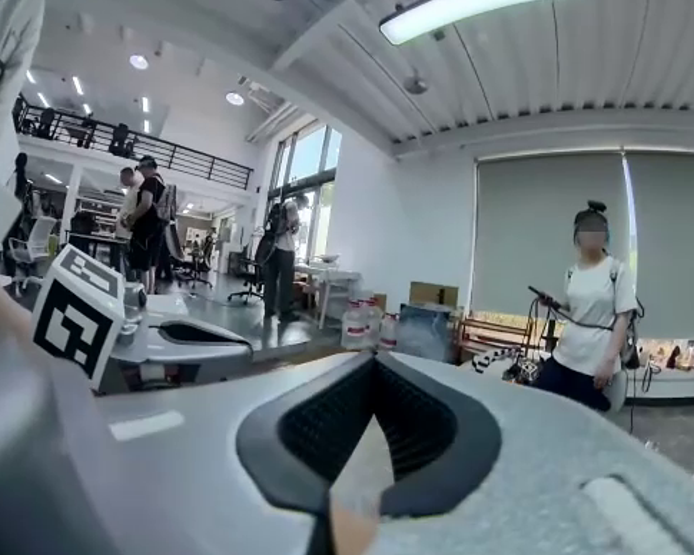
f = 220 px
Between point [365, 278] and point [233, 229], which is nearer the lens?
Point [365, 278]

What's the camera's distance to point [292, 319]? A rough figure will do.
2.9 m

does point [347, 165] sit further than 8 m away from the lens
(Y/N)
N

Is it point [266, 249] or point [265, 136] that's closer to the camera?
Point [266, 249]

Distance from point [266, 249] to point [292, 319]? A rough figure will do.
1.0 m

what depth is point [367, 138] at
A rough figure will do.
2.2 m

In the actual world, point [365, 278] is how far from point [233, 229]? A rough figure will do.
5.6 m

